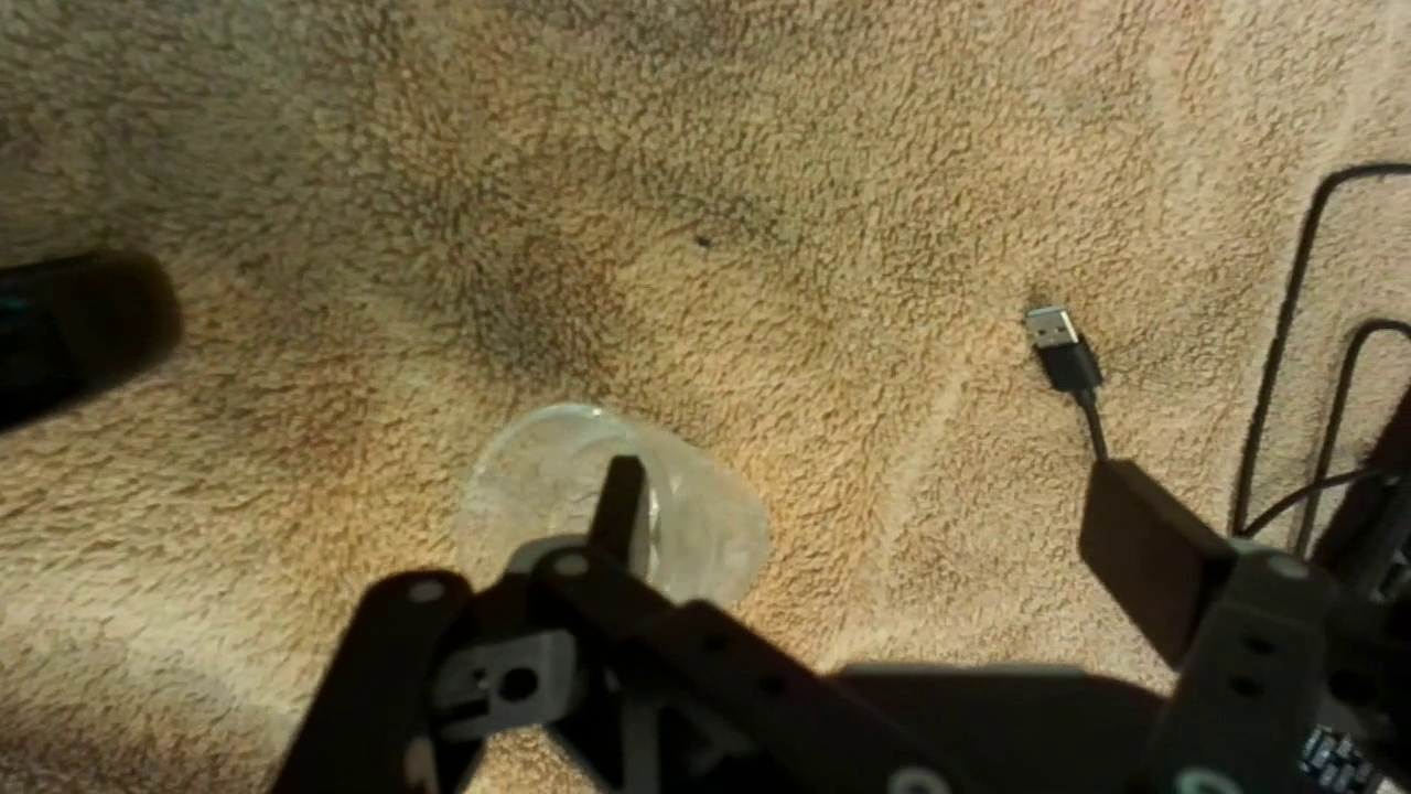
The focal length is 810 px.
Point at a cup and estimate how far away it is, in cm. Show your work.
Position in the image: (718, 535)
Edges: (467, 482), (766, 519)
Apparent size = √((766 - 467)² + (519 - 482)²) = 301 px
Actual size ≈ 8.0 cm
Distance from the camera = focal length · actual size / apparent size = 810 · 8.0 / 301 = 21.5 cm
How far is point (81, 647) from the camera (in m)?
0.161
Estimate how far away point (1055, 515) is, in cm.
26.8
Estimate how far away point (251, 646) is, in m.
0.172
